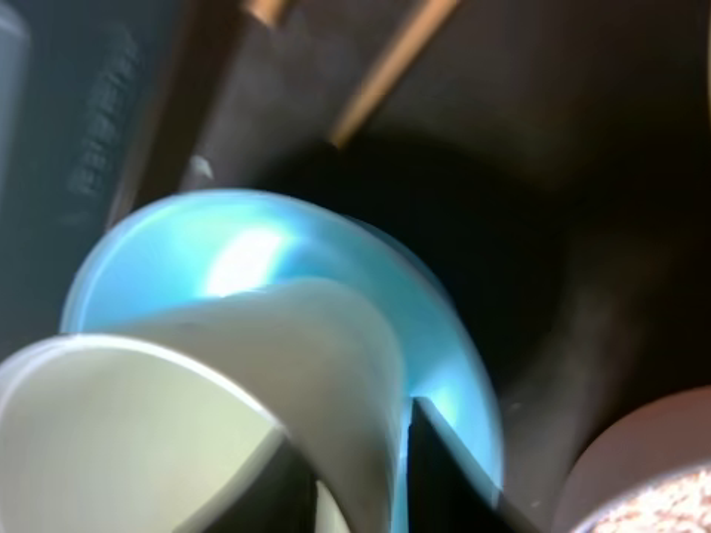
Are the camera and pixel x=437, y=222 separated by more than 10 in?
=> No
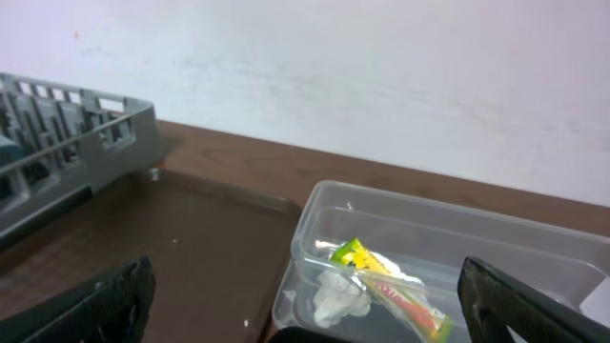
Are the camera and pixel x=455, y=169 separated by more than 10 in?
=> Yes
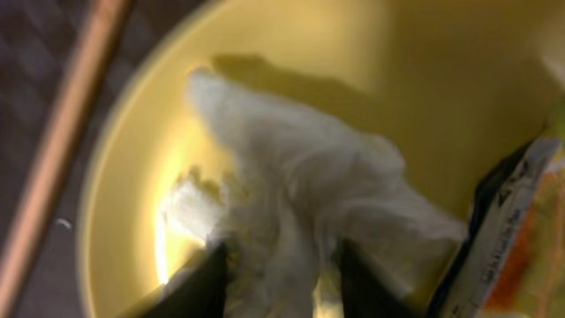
Are the camera and pixel x=334, y=56 separated by more than 8.2 in?
=> No
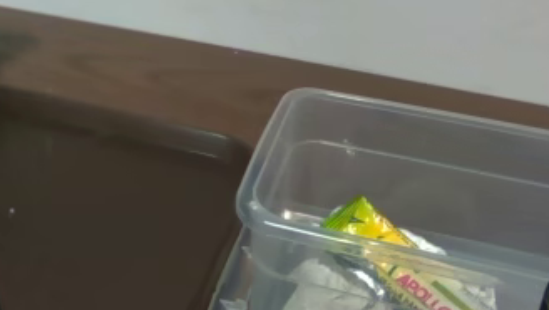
Are the camera and pixel x=345, y=54 separated by more than 11 in?
=> Yes
